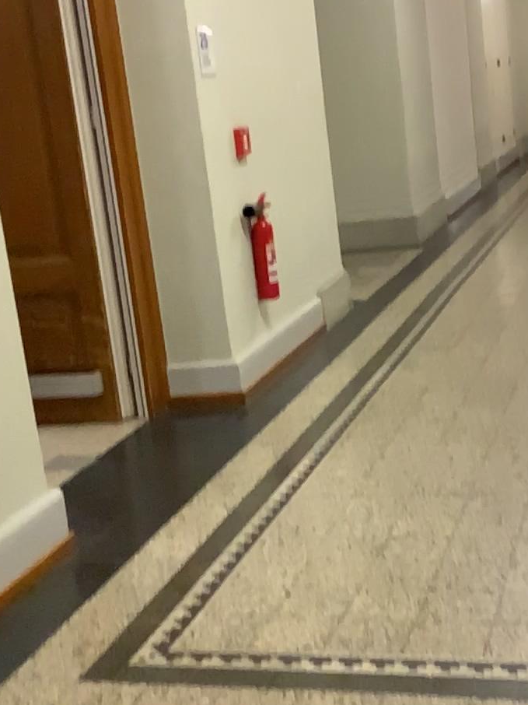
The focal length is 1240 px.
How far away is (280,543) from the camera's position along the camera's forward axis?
4.04 m

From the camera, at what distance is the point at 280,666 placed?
3149mm

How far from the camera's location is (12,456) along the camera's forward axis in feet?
12.8

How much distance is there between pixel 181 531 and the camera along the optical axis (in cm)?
425
